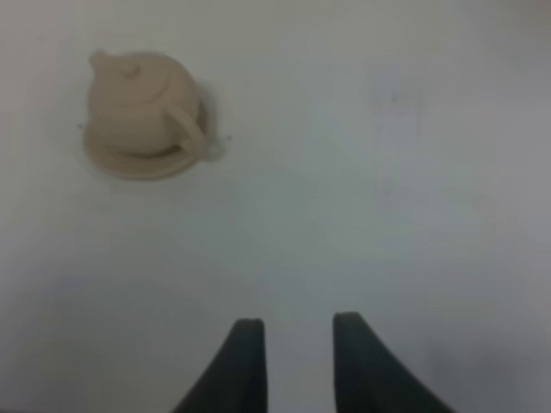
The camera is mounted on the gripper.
> Checking: how far is the spot at pixel (x=54, y=322) from my camera right now, in mm? Tell me briefly.
Around 383 millimeters.
> Checking: how far is the spot at pixel (x=306, y=327) from my camera right now, in mm? Tell me briefly.
Around 372 millimeters.
> Checking: how far is the spot at pixel (x=417, y=274) from my camera right now, in mm? Tell me briefly.
Around 391 millimeters.
> Checking: how far is the spot at pixel (x=470, y=83) from my camera right now, in mm? Tell me briefly.
Around 488 millimeters.
